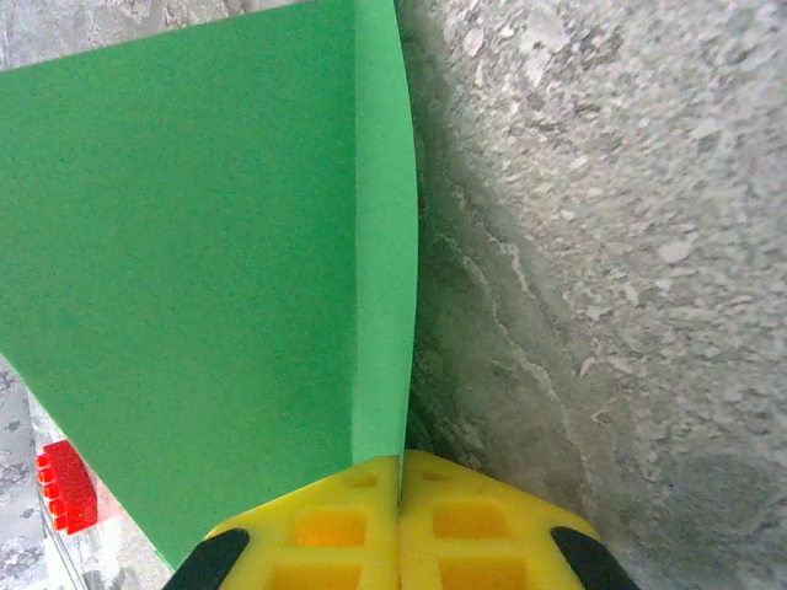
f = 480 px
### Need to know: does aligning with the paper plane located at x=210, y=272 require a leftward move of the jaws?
Yes.

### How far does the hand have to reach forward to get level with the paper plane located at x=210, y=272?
0.013 m along the approach axis.

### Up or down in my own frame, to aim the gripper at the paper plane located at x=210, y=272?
Move the gripper up.

